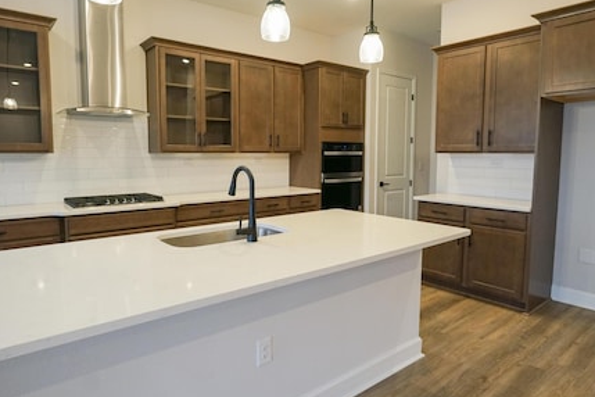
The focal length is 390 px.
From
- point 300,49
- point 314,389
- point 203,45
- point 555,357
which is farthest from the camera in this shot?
point 300,49

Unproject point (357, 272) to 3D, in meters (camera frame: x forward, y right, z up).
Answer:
(2.11, 0.32, -0.39)

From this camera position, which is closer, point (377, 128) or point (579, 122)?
point (579, 122)

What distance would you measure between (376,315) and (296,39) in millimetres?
3752

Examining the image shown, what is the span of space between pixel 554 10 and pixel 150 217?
353cm

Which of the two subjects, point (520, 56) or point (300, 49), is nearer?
point (520, 56)

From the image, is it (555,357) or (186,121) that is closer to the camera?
(555,357)

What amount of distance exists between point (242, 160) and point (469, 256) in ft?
8.33

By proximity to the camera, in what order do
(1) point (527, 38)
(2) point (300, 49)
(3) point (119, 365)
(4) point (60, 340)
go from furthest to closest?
(2) point (300, 49)
(1) point (527, 38)
(3) point (119, 365)
(4) point (60, 340)

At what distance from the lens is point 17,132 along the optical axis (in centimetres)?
293

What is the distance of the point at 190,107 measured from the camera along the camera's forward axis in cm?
375

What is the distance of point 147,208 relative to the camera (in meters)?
3.20

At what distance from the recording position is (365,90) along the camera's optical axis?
4860 millimetres

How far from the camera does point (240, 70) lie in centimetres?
398

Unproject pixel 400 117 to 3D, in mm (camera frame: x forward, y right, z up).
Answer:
(5271, 1373, 1099)

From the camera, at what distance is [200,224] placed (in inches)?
141

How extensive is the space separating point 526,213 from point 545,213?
31 centimetres

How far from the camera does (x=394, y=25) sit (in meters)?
4.76

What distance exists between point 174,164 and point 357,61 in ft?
8.92

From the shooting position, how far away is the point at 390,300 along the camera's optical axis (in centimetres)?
235

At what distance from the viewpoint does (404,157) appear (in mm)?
5396

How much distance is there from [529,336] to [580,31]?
2.27 m

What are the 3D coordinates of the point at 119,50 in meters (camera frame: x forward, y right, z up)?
(3.22, -1.51, 1.25)
